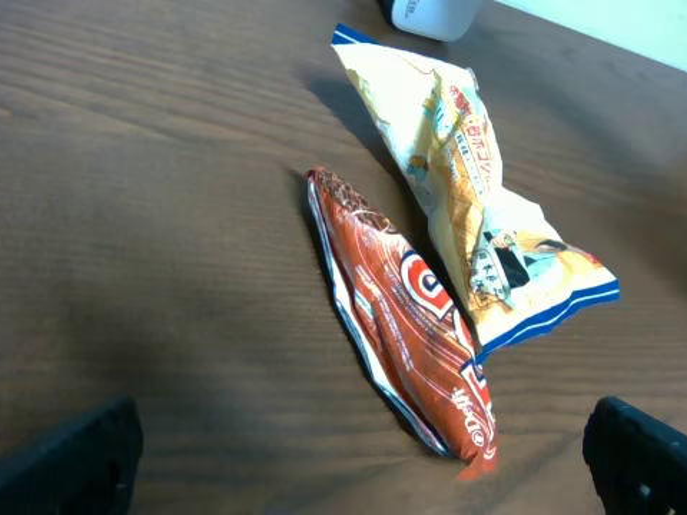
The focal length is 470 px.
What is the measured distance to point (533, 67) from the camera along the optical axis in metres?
0.506

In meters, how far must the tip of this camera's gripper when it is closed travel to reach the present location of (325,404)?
0.116

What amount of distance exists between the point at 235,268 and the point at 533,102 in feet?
1.214

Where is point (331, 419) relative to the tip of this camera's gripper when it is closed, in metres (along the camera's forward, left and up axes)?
(0.108, 0.008, -0.037)

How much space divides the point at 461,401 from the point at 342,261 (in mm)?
85

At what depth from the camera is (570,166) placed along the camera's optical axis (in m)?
0.412

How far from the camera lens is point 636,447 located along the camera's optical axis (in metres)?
0.077

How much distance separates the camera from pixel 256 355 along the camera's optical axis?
20.7 cm

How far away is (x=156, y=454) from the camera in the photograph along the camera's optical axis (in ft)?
0.565

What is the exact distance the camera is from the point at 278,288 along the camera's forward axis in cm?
23.0

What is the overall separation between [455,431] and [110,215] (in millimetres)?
183

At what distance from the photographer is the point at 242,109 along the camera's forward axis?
0.293m

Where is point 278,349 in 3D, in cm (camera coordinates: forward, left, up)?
(21.2, 2.9, -4.2)

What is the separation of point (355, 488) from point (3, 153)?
217 mm

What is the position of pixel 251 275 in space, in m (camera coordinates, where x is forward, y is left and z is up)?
(0.229, 0.045, -0.009)

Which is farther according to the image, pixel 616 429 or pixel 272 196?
pixel 272 196

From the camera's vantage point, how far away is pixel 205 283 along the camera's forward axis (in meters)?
0.217

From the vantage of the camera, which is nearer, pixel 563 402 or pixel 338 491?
pixel 338 491

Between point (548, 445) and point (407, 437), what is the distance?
8.4cm

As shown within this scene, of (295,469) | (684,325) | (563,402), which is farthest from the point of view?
(684,325)

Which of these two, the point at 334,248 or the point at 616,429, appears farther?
the point at 334,248

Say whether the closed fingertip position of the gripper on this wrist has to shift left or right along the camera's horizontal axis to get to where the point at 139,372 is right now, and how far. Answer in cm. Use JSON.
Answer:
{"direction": "left", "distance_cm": 8.3}

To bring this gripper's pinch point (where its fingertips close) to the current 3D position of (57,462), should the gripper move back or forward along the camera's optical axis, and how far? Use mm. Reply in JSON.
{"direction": "back", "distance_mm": 19}

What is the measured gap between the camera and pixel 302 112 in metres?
0.313

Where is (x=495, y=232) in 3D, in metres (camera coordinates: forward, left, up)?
(0.236, -0.078, 0.013)

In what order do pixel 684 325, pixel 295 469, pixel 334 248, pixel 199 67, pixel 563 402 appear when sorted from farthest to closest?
pixel 684 325, pixel 199 67, pixel 563 402, pixel 334 248, pixel 295 469

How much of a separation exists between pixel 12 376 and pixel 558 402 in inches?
10.14
